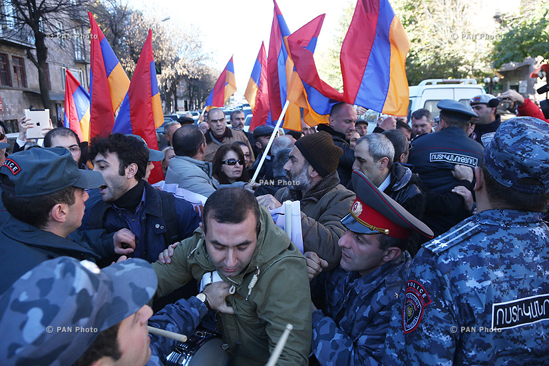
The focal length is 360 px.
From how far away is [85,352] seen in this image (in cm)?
108

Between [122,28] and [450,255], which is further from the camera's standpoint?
[122,28]

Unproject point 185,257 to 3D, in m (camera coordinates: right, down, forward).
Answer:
(-0.58, 0.49, 2.39)

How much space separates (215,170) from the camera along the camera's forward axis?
14.9 ft

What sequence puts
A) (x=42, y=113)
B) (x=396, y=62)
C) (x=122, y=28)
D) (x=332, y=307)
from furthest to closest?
(x=122, y=28) > (x=42, y=113) > (x=396, y=62) > (x=332, y=307)

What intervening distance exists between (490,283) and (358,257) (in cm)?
80

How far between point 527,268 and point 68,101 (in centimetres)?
674

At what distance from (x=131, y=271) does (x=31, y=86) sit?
31.3 metres

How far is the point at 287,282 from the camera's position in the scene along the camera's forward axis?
77.9 inches

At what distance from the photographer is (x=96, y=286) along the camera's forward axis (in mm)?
1062

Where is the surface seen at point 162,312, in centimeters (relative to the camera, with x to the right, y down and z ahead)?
(-64, 75, 210)

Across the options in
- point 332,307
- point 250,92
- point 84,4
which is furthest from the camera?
point 84,4

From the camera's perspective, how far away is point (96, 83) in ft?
15.9

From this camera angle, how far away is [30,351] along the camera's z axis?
0.95 m

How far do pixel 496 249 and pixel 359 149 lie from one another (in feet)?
7.75

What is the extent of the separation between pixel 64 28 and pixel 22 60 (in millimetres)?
4056

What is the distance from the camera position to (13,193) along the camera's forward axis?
6.70 ft

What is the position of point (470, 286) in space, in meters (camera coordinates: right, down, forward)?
(0.78, 0.41, 1.45)

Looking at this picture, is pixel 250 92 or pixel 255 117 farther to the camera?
pixel 250 92

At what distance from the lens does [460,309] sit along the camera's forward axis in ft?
4.82

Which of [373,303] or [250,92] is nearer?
[373,303]

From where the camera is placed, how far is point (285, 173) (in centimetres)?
423

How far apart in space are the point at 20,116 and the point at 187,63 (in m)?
13.9
